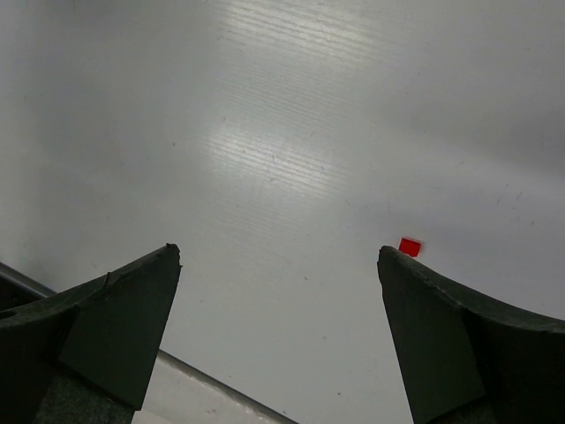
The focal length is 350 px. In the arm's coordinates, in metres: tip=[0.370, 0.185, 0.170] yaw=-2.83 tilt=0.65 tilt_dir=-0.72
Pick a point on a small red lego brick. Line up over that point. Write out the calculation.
Small red lego brick: pixel (410, 246)
Where the gripper would land: (353, 175)
Gap right in the image ≈ 0.051 m
Gap up in the image ≈ -0.055 m
Image right, in the arm's axes = (cos(yaw), sin(yaw)) = (cos(-2.83), sin(-2.83)) = (-0.952, -0.307)
Image up, in the arm's axes = (-sin(yaw), cos(yaw)) = (0.307, -0.952)
Move = gap right × image right + gap up × image up = 0.051 × (-0.952, -0.307) + (-0.055) × (0.307, -0.952) = (-0.065, 0.037) m
Target = tip + move = (0.370, 0.185) + (-0.065, 0.037) = (0.305, 0.222) m
Length of the move = √((-0.065)² + 0.037²) = 0.075 m
Already lined up (within 0.02 m)? 0.075 ≥ 0.02, so no
